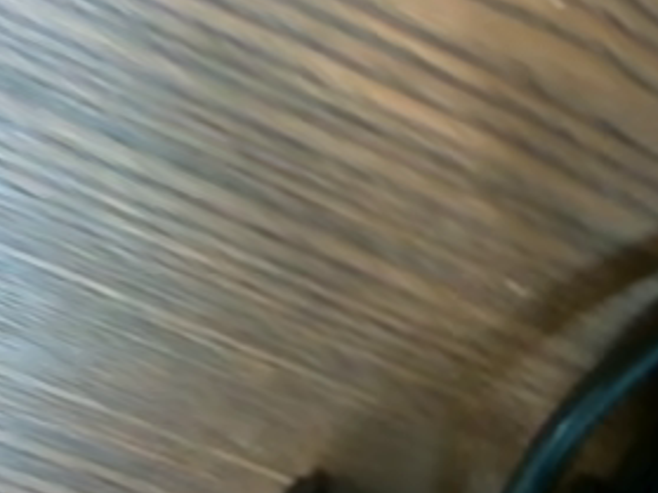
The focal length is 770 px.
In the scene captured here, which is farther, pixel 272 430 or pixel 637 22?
pixel 272 430

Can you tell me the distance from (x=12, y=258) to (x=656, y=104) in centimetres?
7.3

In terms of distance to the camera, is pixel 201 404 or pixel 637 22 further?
pixel 201 404

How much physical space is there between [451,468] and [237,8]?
0.06 m

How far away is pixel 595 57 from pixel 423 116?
19 millimetres

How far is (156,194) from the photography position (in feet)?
0.29

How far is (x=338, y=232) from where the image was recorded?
0.09 m

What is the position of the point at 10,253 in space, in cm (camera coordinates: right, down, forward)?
(-3.5, 0.1, 9.2)

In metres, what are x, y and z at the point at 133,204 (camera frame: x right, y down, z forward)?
(-0.021, -0.005, 0.088)

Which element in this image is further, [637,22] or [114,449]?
[114,449]

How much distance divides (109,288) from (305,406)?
2.6 centimetres

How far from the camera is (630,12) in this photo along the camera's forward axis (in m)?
0.07

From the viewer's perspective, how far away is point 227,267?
89 millimetres

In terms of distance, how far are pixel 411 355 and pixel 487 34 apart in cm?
3.7

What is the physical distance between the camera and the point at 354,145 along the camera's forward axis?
8.3 centimetres

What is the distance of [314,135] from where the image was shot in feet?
0.27

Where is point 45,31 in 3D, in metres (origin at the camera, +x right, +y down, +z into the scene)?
(-0.028, -0.022, 0.084)

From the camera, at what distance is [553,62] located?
0.254 ft

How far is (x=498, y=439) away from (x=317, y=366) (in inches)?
0.94

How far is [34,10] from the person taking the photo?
0.273 ft

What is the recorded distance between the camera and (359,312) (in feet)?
0.29
